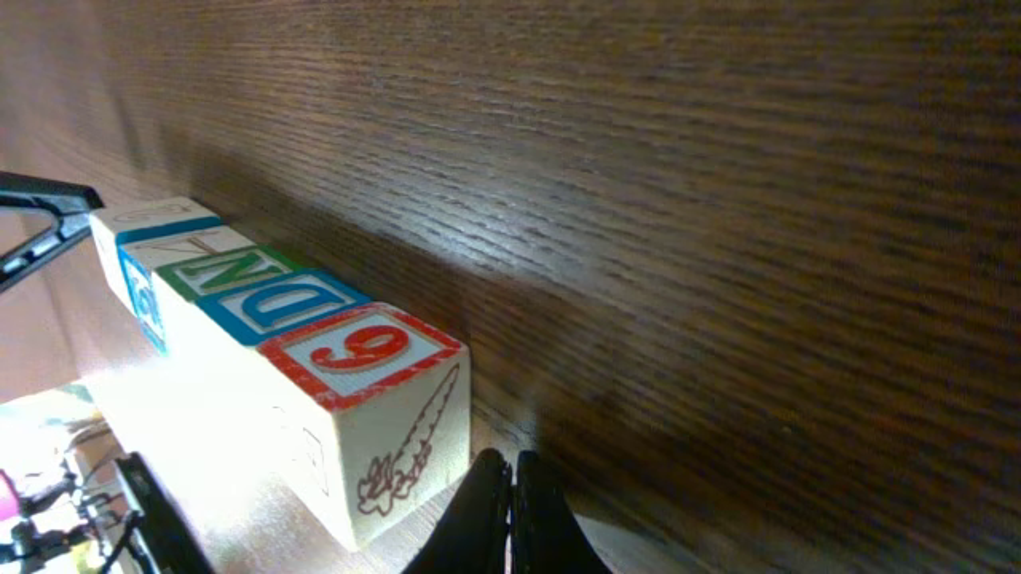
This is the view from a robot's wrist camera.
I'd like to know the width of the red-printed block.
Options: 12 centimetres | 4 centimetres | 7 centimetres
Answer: 4 centimetres
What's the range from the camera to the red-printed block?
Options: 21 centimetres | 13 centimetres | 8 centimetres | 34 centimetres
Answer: 8 centimetres
